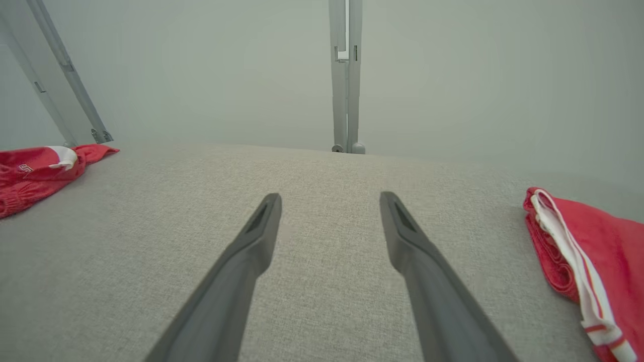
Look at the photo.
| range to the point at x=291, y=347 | 182 mm |
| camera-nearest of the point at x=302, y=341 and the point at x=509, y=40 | The point at x=302, y=341 |
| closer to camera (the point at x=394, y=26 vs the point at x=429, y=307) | The point at x=429, y=307 |
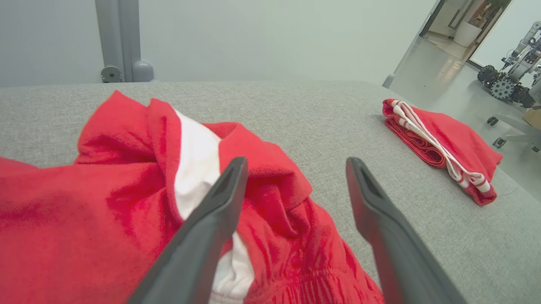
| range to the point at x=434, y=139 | 282 mm |
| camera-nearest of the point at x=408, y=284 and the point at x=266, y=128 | The point at x=408, y=284 |
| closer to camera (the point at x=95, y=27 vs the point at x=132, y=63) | The point at x=95, y=27 |
